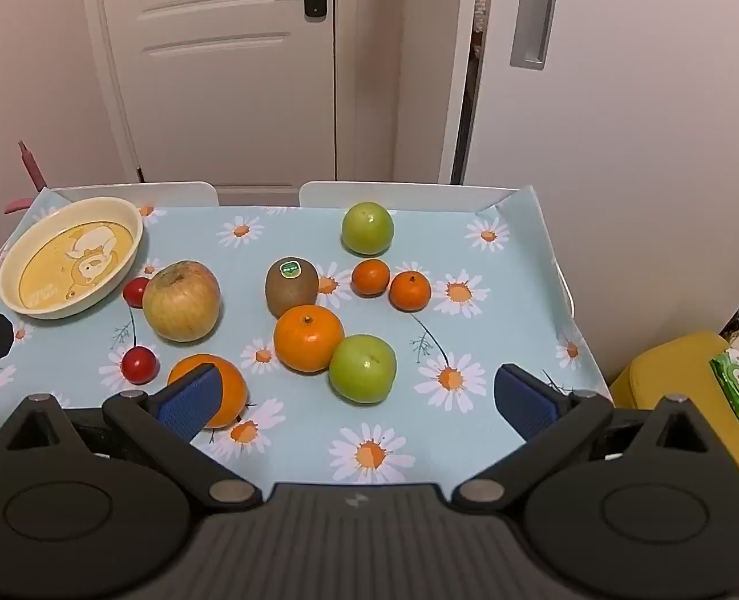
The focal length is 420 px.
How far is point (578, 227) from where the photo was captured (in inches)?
24.42

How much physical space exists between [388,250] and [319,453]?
9.34 inches

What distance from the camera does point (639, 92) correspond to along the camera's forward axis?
0.440 metres

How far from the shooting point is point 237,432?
0.311 metres

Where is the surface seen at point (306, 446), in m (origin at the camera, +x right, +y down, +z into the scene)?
(-0.047, 0.112, 0.307)

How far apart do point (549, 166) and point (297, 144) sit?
3.329ft

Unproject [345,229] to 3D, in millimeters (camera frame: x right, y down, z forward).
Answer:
(-25, -73, 438)

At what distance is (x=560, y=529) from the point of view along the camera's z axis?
0.156 ft

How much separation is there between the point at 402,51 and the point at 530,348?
3.241 ft

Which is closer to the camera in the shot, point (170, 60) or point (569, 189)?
point (569, 189)

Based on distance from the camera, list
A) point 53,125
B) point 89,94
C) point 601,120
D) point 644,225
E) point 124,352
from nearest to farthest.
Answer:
point 124,352
point 601,120
point 644,225
point 53,125
point 89,94

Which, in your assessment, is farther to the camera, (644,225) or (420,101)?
(420,101)

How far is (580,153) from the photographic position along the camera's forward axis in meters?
0.519

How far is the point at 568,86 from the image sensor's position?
44.8cm

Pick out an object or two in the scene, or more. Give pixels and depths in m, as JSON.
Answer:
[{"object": "cream plate", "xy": [15, 259], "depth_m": 0.390}, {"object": "yellow stool", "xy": [684, 366], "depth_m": 0.737}, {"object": "table", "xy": [513, 320], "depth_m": 0.399}, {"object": "large apple", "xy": [182, 301], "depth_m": 0.325}, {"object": "kiwi", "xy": [291, 287], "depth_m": 0.374}]

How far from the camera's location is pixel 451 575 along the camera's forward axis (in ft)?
0.141

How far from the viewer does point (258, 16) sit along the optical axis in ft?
3.323

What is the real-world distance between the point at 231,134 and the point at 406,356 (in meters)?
1.230
